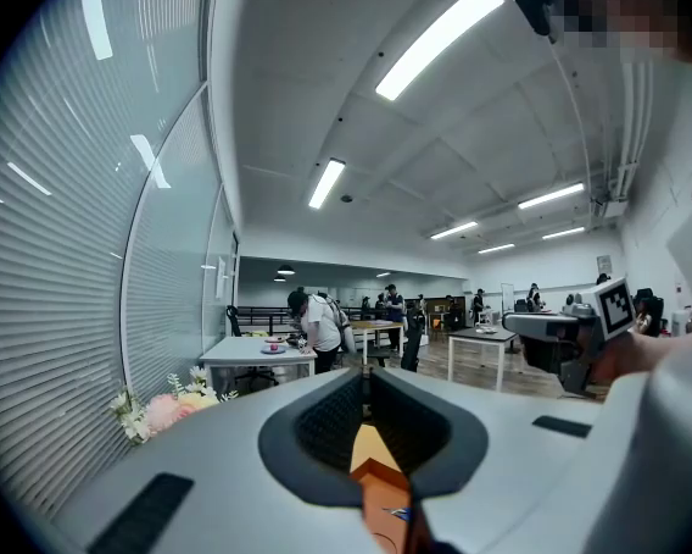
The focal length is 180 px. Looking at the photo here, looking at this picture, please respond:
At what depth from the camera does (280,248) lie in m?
3.926

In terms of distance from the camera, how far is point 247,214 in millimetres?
3635

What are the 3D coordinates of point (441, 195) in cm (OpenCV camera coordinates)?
(225.9, -195.8, 386.8)

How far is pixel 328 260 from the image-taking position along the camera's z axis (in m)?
4.354

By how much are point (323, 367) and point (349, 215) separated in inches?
149.72

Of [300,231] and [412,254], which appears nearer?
[300,231]

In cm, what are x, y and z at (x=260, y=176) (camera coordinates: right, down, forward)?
(-163.8, -189.3, 310.0)

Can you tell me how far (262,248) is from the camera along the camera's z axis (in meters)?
3.753

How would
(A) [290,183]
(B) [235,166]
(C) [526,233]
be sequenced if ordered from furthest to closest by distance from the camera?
(C) [526,233] → (A) [290,183] → (B) [235,166]

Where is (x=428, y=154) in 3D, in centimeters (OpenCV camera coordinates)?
(141.3, -217.4, 271.5)

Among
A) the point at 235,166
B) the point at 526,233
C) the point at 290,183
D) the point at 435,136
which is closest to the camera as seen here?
the point at 235,166

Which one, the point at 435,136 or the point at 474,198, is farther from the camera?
the point at 474,198

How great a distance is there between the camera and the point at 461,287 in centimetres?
520.7

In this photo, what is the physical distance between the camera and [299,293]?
6.193ft

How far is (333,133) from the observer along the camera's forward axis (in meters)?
2.442

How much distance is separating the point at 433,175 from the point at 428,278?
10.230 ft

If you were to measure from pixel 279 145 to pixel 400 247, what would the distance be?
401.5 cm

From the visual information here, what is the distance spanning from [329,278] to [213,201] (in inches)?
183.59

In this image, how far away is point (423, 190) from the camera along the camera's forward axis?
3791mm

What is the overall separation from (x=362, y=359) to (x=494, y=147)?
15.012ft

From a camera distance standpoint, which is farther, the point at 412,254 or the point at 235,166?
the point at 412,254

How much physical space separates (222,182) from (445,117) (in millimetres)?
2983

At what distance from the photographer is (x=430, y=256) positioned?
5.686 meters
